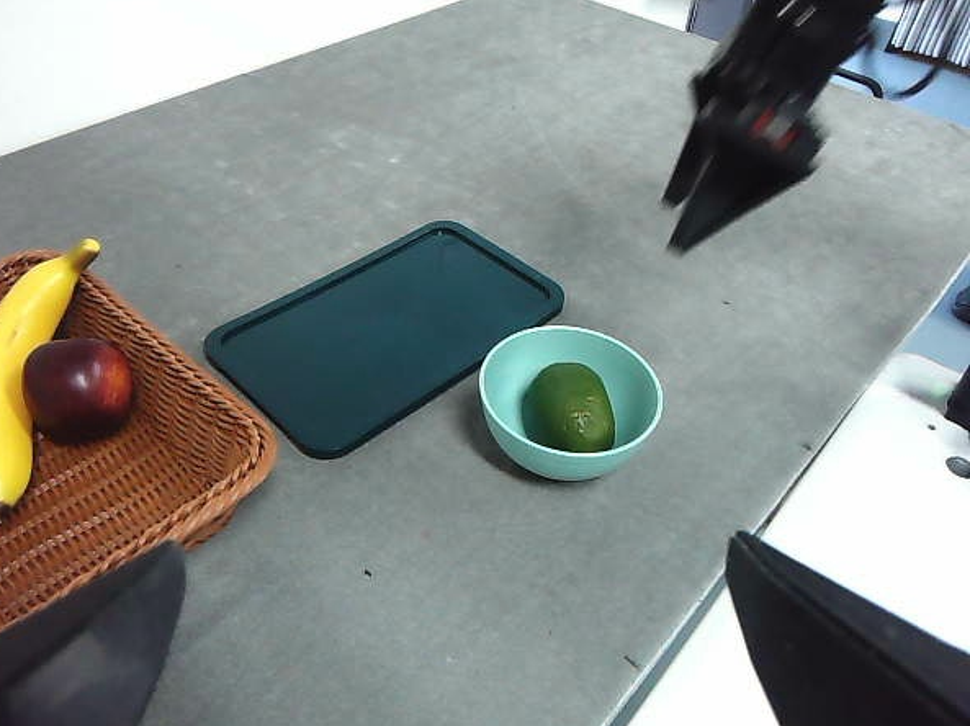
By how much, and which way, is the wicker basket at x=89, y=478 off to the side of the gripper, in cm?
23.7 to the left
Would the hand remain short of the wicker basket at x=89, y=478 following a 45 centimetres forward move along its axis? True or false?
False
